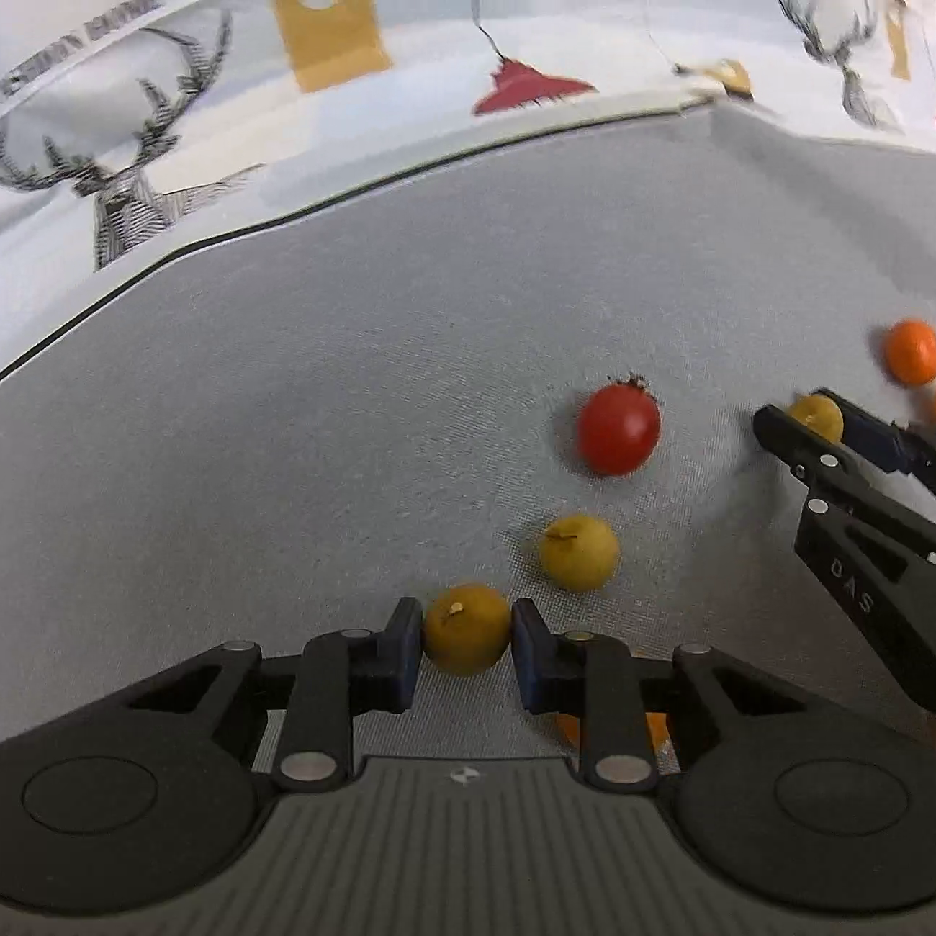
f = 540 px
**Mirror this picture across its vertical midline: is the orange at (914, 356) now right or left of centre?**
left

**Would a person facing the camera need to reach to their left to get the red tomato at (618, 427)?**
yes

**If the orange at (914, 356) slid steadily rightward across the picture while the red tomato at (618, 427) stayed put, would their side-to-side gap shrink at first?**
no

